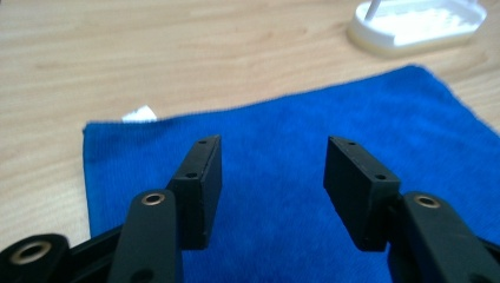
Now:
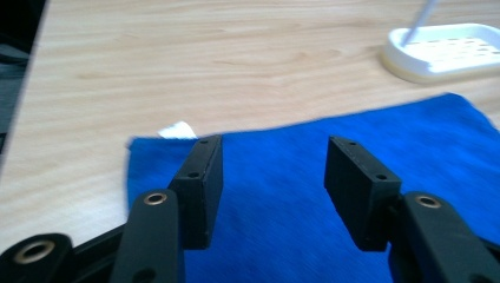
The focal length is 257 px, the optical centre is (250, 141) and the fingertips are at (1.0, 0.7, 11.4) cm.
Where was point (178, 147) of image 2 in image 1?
[139, 131]
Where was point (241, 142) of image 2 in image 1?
[206, 123]
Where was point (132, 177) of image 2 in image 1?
[90, 161]
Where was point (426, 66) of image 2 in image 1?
[392, 39]
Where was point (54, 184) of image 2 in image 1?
[13, 174]
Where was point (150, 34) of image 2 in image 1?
[112, 21]
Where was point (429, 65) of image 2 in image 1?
[395, 38]
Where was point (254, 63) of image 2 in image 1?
[220, 44]
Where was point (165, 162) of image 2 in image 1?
[127, 146]
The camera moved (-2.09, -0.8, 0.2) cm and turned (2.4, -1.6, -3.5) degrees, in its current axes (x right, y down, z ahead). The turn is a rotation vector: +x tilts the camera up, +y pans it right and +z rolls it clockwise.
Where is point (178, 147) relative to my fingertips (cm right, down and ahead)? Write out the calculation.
Match in image 1: (139, 131)
Lens distortion: small
Corrected for the turn = (139, 131) rotated by (-2.4, 1.6, 3.5) degrees = (148, 135)
Parallax in x = 148 - 178 = -30 px
Pixels from centre = 148 - 250 = -102 px
Depth = (focal length * move right - pixels from centre * move ahead) / parallax = (257 * (-2.09) - (-102) * 0.2) / (-30) = (-537.13 - (-20.4)) / (-30) = -516.73 / (-30) = 17.2 cm
Right of the camera = (x - centre x) * depth / focal length = (178 - 250) * 17.2 / 257 = -4.8 cm
Down from the camera = (y - centre y) * depth / focal length = (147 - 141) * 17.2 / 257 = 0.4 cm
Offset = (right, down, depth) - fingertips = (-4.8, 0.4, 17.2) - (1.0, 0.7, 11.4) = (-5.8, -0.3, 5.8) cm
Would closing now pinch that exact spot? no
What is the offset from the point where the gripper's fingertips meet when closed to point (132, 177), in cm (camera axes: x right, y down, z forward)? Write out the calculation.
Match in image 1: (90, 161)
Lens distortion: small
Corrected for the turn = (90, 161) rotated by (-2.4, 1.6, 3.5) degrees = (98, 162)
Parallax in x = 98 - 132 = -34 px
Pixels from centre = 98 - 250 = -152 px
Depth = (focal length * move right - pixels from centre * move ahead) / parallax = (257 * (-2.09) - (-152) * 0.2) / (-34) = (-537.13 - (-30.4)) / (-34) = -506.73 / (-34) = 14.9 cm
Right of the camera = (x - centre x) * depth / focal length = (132 - 250) * 14.9 / 257 = -6.8 cm
Down from the camera = (y - centre y) * depth / focal length = (177 - 141) * 14.9 / 257 = 2.1 cm
Offset = (right, down, depth) - fingertips = (-6.8, 2.1, 14.9) - (1.0, 0.7, 11.4) = (-7.8, 1.4, 3.5) cm
Would closing now pinch that exact spot? no
